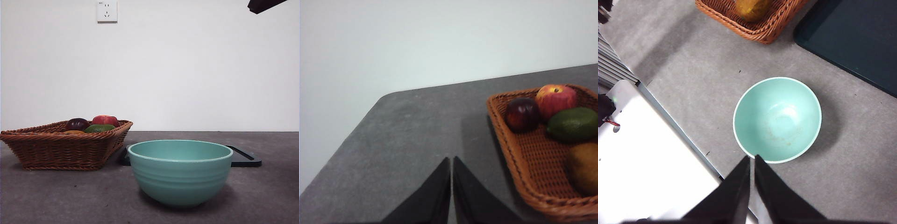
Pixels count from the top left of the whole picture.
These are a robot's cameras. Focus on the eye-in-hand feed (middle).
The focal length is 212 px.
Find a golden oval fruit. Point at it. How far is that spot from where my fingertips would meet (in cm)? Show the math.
Where the fingertips would meet: at (453, 163), depth: about 12.3 cm
Golden oval fruit: at (583, 167), depth: about 25.0 cm
Forward = object depth - fingertip depth = 25.0 - 12.3 = 12.7 cm
Right of the fingertips: about 15.3 cm
Down from the fingertips: about 3.5 cm
Straight-line distance = sqrt(forward^2 + right^2 + down^2) = sqrt(12.7^2 + 15.3^2 + 3.5^2) = 20.2 cm
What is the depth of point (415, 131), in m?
0.483
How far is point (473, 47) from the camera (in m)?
0.696
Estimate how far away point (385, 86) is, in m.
0.747
